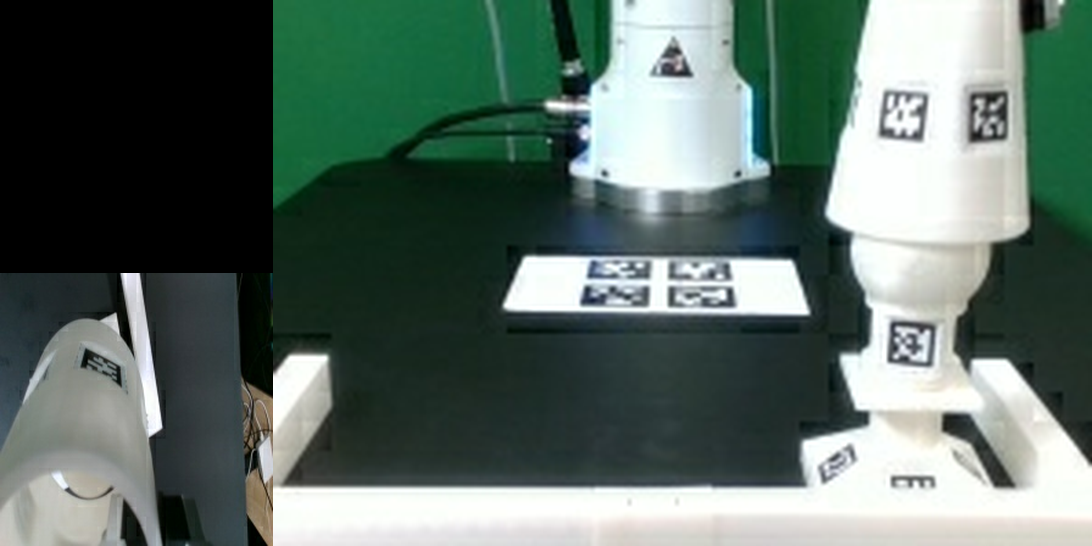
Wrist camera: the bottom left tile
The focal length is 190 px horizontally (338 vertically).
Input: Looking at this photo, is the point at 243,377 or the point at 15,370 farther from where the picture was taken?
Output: point at 243,377
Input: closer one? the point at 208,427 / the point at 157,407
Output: point at 157,407
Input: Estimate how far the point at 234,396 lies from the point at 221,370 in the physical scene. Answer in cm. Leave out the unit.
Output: 4
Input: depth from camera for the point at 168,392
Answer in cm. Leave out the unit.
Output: 31
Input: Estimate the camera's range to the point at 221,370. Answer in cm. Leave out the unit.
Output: 32
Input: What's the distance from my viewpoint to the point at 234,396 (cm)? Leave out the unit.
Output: 33
